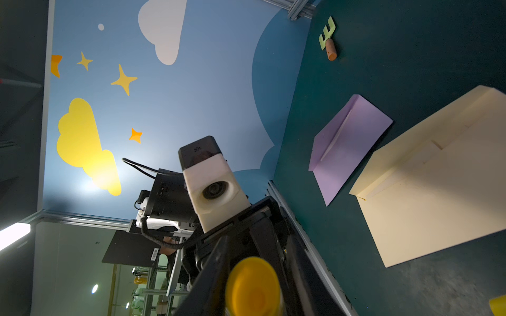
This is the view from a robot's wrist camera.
Question: Tell me how long the purple envelope at (350, 144) is, end to end. (Unit: cm)
Answer: Probably 20.7 cm.

Question: For a 7.8 cm opening, is the purple envelope at (350, 144) narrow enough? Reply YES or NO.
Answer: NO

Question: Quick one: the purple envelope at (350, 144) or the cream envelope at (438, 192), which is farther out from the camera?
Answer: Farther: the purple envelope

